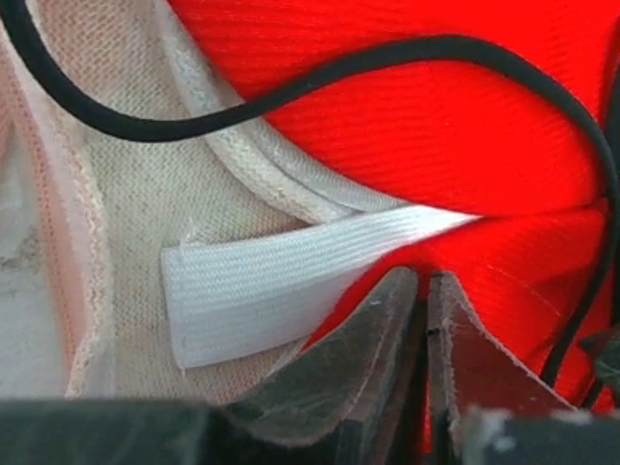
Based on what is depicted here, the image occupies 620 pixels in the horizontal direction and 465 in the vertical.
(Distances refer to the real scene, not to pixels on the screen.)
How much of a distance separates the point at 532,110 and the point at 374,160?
39 mm

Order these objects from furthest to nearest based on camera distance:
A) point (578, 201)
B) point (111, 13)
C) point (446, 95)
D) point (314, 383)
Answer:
point (578, 201)
point (446, 95)
point (111, 13)
point (314, 383)

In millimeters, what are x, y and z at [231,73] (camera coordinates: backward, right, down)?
(-117, -12, -26)

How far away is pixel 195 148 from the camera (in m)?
0.124

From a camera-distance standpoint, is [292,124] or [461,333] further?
[292,124]

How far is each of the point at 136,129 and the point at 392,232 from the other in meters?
0.054

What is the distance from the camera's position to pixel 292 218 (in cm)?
13.7

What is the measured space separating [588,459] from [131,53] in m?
0.101

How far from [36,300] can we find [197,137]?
0.119ft

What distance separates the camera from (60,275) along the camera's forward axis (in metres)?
0.120

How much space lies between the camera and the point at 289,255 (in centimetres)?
13.5

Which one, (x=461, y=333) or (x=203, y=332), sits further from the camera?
(x=203, y=332)

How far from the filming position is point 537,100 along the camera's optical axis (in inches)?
5.65

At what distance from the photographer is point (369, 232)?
0.463ft

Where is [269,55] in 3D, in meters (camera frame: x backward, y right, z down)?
(-0.117, -0.006, -0.029)

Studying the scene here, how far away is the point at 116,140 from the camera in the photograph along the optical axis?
11.8 cm

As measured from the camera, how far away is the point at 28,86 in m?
0.109

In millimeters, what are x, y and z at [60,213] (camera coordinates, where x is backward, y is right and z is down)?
(-116, -37, -3)

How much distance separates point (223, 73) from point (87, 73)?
0.020 m

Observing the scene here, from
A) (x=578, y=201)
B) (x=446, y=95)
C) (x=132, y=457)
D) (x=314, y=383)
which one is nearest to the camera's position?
(x=132, y=457)

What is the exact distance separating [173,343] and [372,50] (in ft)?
0.208

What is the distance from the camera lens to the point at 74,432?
3.7 cm

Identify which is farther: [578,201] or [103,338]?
[578,201]
